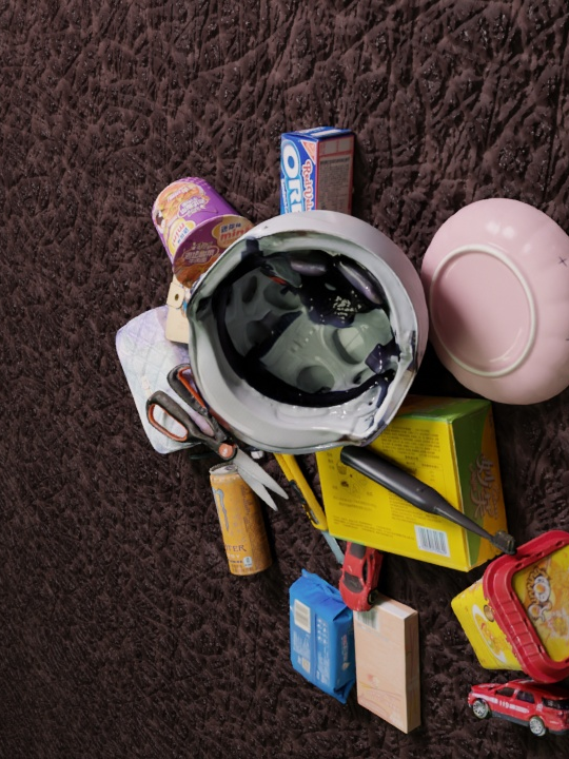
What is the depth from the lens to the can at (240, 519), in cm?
128.8
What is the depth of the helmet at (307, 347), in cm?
94.5
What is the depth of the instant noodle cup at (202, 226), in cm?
115.4
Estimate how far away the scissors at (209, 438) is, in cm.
123.6
